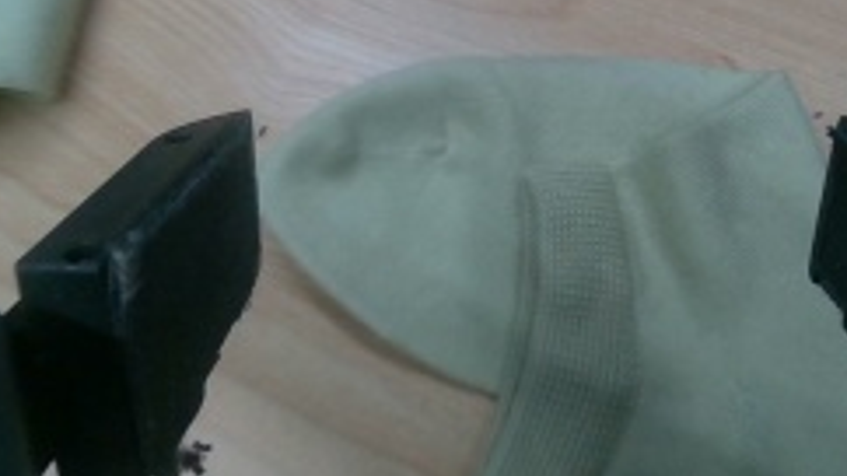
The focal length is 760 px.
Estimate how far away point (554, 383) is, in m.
0.136
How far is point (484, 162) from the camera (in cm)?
16.1
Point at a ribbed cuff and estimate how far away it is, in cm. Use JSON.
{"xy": [568, 397], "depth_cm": 13.5}
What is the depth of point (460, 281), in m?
0.149
